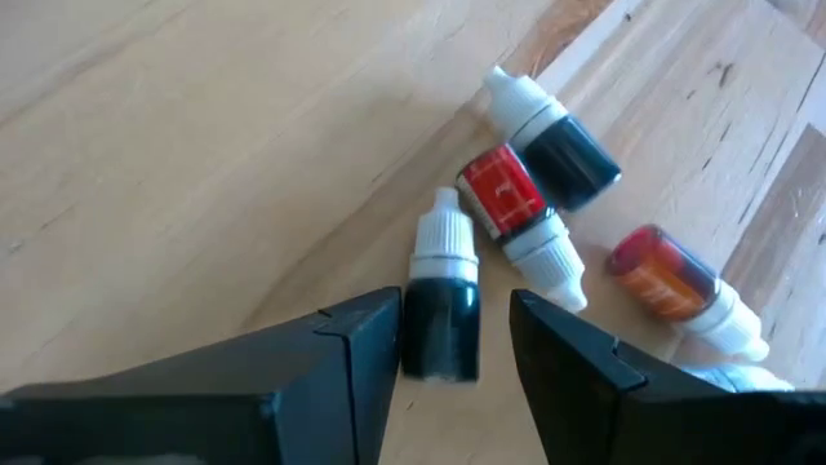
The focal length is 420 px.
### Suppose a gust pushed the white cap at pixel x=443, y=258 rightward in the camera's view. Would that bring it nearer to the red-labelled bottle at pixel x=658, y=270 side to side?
yes

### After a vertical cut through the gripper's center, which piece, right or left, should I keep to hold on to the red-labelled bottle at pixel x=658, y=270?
right

